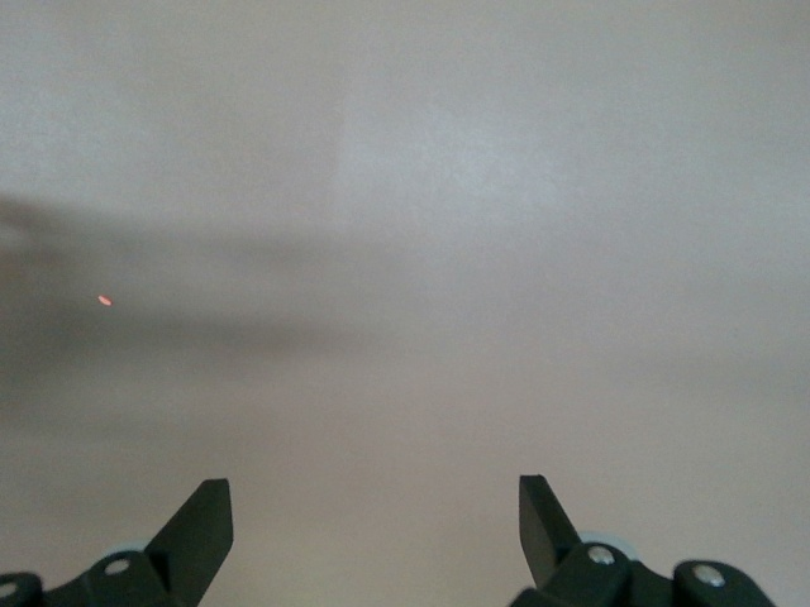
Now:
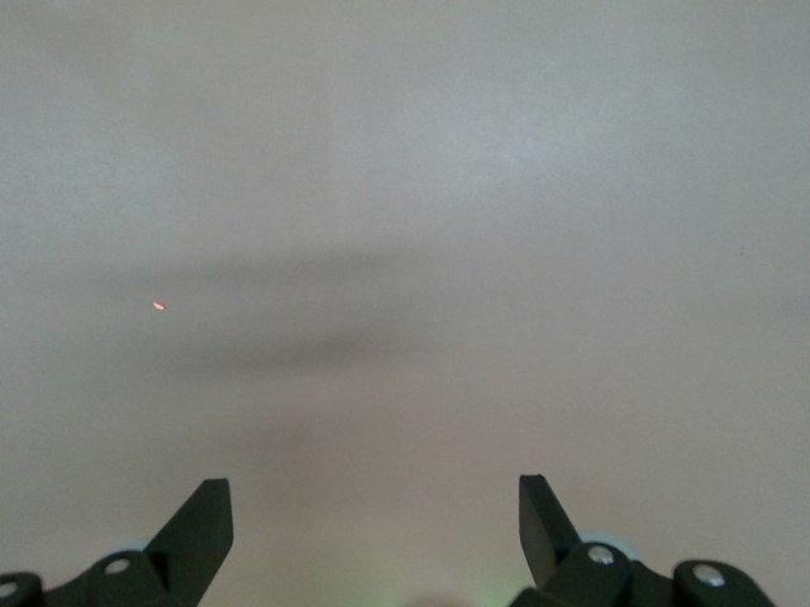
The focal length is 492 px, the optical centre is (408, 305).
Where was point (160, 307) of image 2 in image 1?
[106, 302]
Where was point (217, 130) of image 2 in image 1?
[208, 110]
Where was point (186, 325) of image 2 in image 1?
[136, 325]
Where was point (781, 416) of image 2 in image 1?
[743, 491]
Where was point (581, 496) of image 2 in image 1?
hidden
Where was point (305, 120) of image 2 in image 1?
[313, 117]
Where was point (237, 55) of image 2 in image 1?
[246, 29]
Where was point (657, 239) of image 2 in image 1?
[657, 302]
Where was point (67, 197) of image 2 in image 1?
[8, 155]
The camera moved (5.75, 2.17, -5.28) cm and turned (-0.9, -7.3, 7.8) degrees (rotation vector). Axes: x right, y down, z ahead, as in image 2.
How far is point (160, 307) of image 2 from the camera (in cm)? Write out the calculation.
Same point in image 1: (106, 302)
Lens distortion: small
With the camera's turn undone = (106, 302) rotated by (0.9, 7.3, -7.8) degrees = (188, 329)
Shift in x = 188 - 160 = 28 px
Pixels from centre = 188 - 408 = -220 px
Depth = (focal length * move right - pixels from centre * move ahead) / shift = (492 * 5.75 - (-220) * (-5.28)) / 28 = (2829 - 1161.6) / 28 = 1667.4 / 28 = 59.6 cm
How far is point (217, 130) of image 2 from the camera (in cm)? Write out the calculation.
Same point in image 1: (208, 110)
Lens distortion: small
With the camera's turn undone = (208, 110) rotated by (0.9, 7.3, -7.8) degrees = (253, 134)
Shift in x = 253 - 217 = 36 px
Pixels from centre = 253 - 408 = -155 px
Depth = (focal length * move right - pixels from centre * move ahead) / shift = (492 * 5.75 - (-155) * (-5.28)) / 36 = (2829 - 818.4) / 36 = 2010.6 / 36 = 55.8 cm
